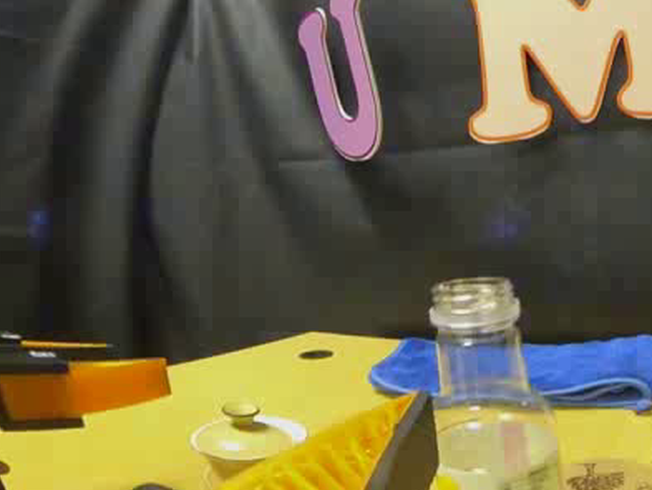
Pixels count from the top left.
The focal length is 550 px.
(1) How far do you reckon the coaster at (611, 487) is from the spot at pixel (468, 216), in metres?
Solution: 0.536 metres or so.
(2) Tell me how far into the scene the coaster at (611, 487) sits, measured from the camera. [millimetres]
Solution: I'd estimate 297 millimetres.
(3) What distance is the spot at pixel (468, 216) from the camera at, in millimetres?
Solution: 769 millimetres, roughly.
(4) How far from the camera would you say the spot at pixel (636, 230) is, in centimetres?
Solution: It's about 60.1 centimetres away.
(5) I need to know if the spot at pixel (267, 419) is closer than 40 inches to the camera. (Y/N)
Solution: Y.
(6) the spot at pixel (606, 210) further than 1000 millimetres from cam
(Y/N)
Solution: N.
